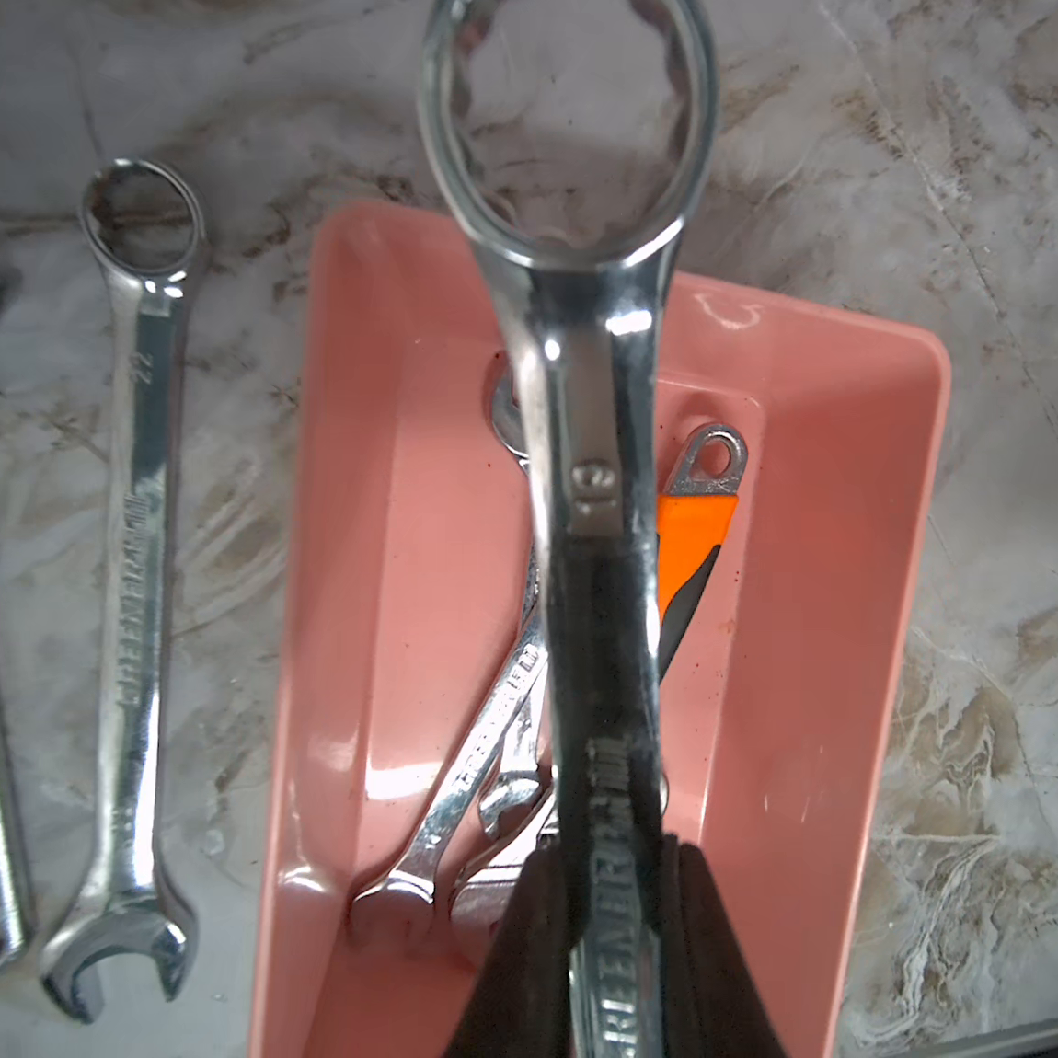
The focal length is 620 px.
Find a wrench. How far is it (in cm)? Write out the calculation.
Pixel: (131, 914)
Endpoints: (118, 953), (158, 164)
Size in the image = sqrt((158 - 118)^2 + (953 - 164)^2) = 790 px
True size: about 23.6 cm
Distance from the camera = focal length * true size / size in the image = 620 * 23.6 / 790 = 18.5 cm
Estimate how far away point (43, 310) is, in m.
0.184
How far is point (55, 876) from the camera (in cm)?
20.3
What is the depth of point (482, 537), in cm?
21.7
